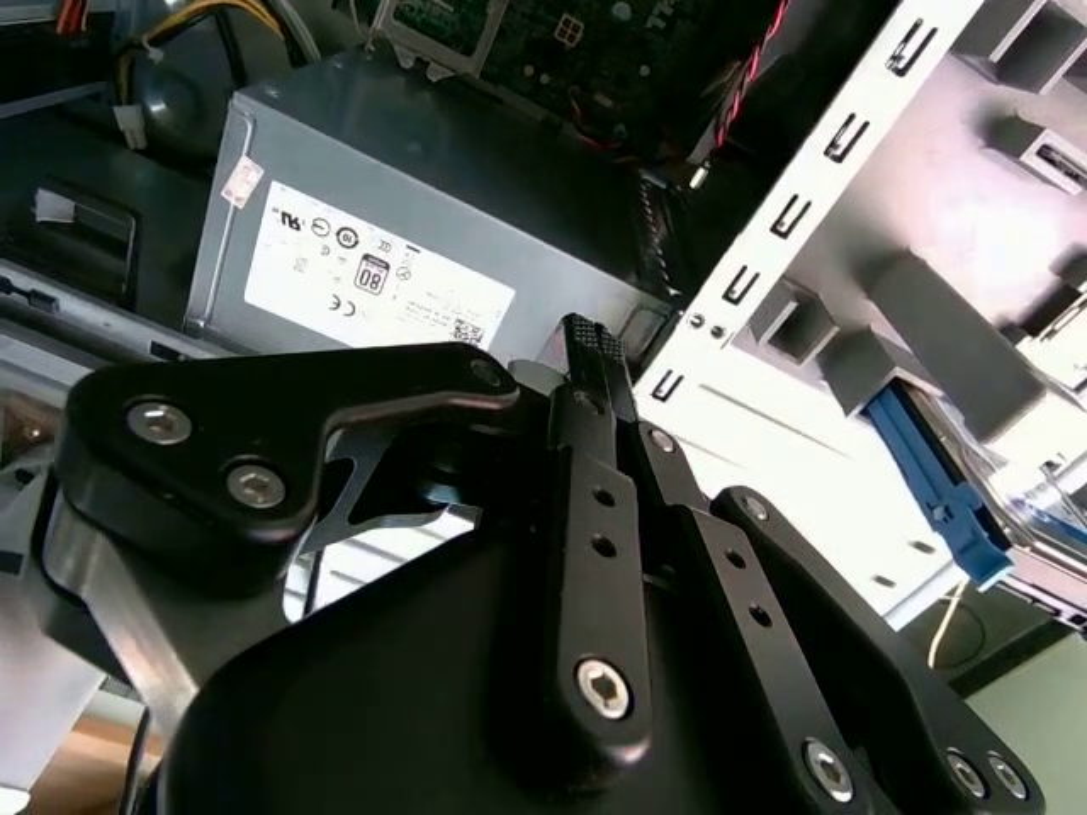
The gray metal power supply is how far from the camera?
193 mm
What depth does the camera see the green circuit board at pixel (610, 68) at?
293 mm
